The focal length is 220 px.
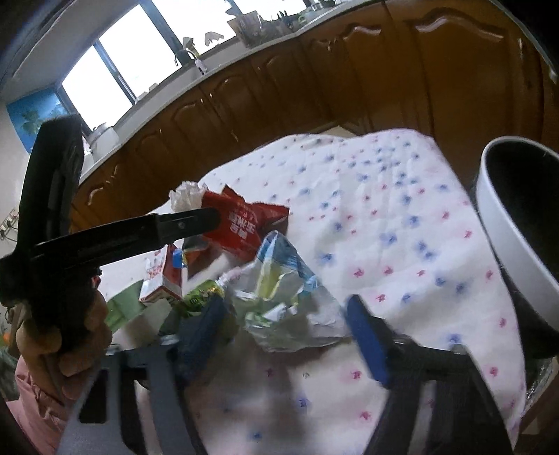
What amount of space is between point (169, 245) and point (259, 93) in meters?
1.34

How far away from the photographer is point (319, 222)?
0.643ft

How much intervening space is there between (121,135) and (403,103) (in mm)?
2308

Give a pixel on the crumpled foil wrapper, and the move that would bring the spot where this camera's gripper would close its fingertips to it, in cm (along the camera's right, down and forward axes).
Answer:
[280, 298], offset (-0.3, -0.6, -1.6)

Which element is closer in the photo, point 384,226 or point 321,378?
point 321,378

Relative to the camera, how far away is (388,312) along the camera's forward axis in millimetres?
117

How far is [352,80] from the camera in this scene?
80.1cm

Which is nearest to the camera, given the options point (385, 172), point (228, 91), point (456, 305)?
point (456, 305)

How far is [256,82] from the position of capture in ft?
3.66

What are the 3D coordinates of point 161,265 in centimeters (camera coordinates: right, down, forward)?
(-15.1, 3.1, 23.3)

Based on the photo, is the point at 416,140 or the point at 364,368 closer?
the point at 364,368

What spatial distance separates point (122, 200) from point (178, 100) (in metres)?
0.73

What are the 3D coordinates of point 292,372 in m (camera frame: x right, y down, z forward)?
(0.006, 0.087, 0.124)

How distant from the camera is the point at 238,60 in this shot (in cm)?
98.5

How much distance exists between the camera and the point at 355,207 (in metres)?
0.19

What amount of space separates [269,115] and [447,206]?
4.718 ft

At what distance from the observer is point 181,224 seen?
0.434 ft

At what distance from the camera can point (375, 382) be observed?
0.10 meters
